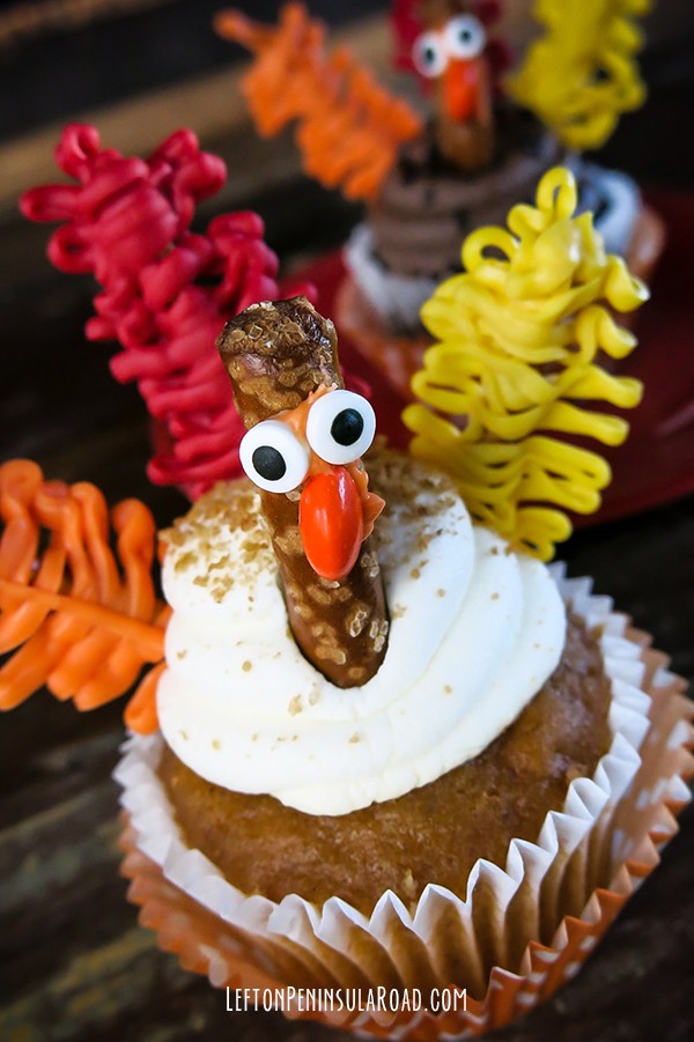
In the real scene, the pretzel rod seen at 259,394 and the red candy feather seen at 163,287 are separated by four centimetres, point to point.
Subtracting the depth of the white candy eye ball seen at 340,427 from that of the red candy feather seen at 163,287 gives three centimetres.
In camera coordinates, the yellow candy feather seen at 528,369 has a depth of twenty centimetres.
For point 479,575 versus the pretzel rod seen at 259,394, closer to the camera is the pretzel rod seen at 259,394.
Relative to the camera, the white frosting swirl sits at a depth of nineteen centimetres.
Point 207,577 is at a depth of twenty centimetres.
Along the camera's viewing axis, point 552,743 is twenty centimetres out.
